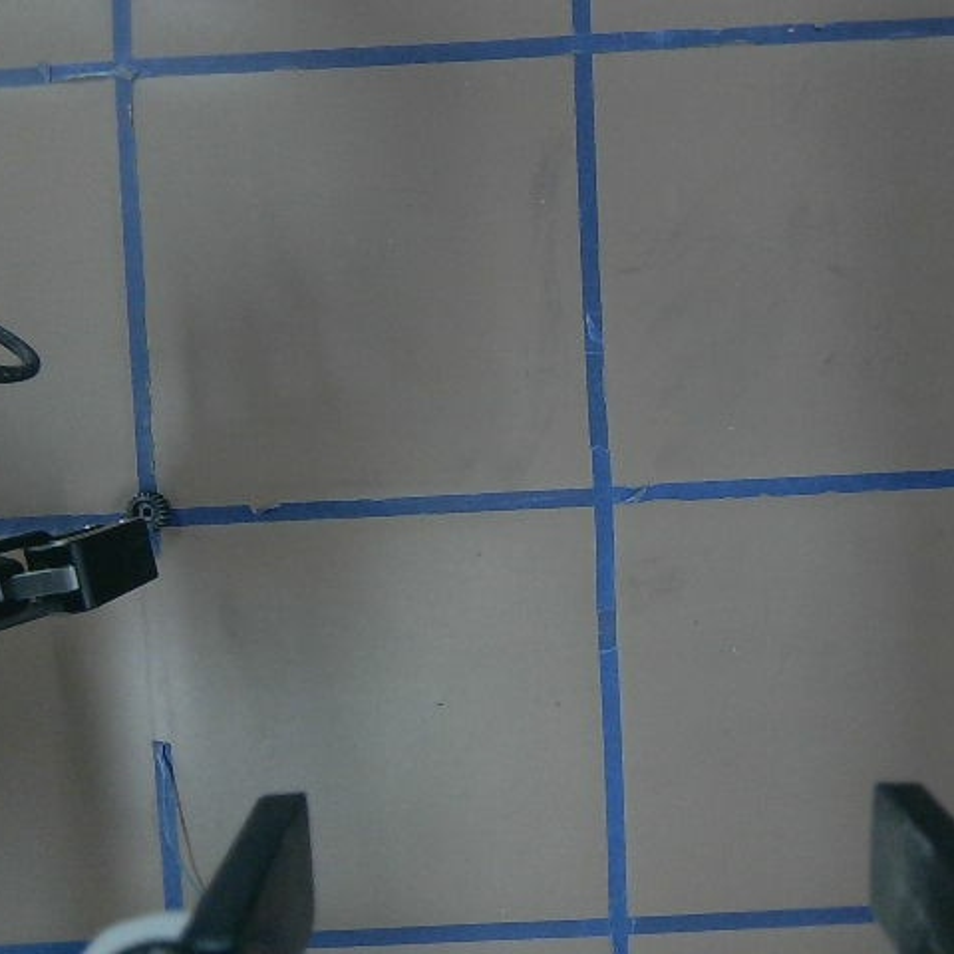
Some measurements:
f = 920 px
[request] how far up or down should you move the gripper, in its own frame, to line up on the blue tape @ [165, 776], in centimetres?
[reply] 14.5 cm down.
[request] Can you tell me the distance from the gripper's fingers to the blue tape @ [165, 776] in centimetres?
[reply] 42.0 cm.
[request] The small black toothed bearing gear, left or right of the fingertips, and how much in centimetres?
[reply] 21.1 cm left.
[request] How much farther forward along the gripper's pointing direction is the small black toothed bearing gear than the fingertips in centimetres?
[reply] 33.9 cm.
